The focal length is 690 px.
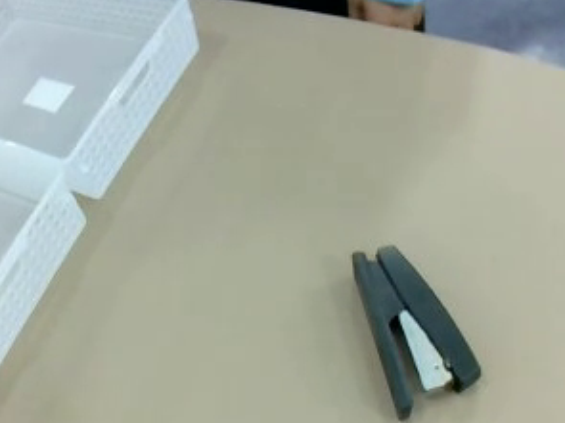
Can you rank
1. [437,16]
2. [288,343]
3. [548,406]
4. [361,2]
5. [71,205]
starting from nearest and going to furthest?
1. [548,406]
2. [288,343]
3. [71,205]
4. [361,2]
5. [437,16]

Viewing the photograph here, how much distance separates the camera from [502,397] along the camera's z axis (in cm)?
45.0

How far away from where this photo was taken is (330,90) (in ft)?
2.024

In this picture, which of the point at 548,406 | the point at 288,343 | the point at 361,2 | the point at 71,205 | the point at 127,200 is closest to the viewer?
the point at 548,406

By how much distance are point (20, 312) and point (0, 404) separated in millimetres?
78

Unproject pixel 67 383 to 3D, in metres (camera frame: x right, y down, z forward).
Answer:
(-0.167, 0.134, 0.515)

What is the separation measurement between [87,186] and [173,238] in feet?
0.295

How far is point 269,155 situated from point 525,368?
273 millimetres

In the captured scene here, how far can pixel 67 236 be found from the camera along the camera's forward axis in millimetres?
570

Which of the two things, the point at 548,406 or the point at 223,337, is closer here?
the point at 548,406

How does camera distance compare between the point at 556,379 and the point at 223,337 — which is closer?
the point at 556,379

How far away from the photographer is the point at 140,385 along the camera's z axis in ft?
1.654

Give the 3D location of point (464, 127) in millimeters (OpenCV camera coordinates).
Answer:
(153, -71, 569)

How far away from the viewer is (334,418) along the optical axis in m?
0.465

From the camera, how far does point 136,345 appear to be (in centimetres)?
52.3

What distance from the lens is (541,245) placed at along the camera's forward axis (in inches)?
19.80

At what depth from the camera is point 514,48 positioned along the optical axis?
179.5cm

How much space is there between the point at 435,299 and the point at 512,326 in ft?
0.206

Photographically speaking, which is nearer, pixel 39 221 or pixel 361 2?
pixel 39 221

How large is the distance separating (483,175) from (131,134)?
307 mm

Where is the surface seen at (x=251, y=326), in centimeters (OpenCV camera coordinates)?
(-2.2, 8.5, 51.3)

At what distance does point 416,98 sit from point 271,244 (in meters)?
0.183

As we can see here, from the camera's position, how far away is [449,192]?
1.777 feet
